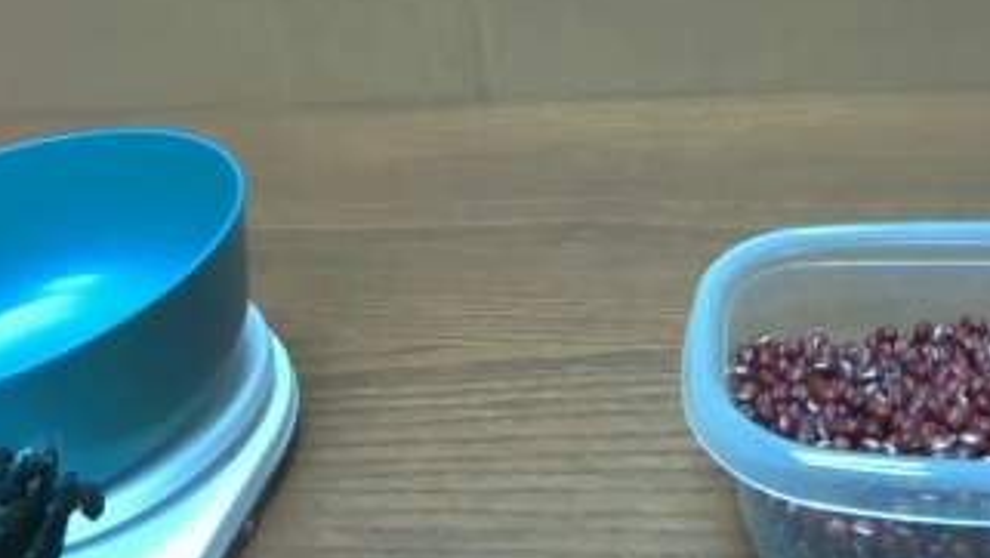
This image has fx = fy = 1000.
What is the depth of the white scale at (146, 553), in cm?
31.8
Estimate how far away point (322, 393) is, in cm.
40.3
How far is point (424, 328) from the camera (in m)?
0.436
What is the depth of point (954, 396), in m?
0.298
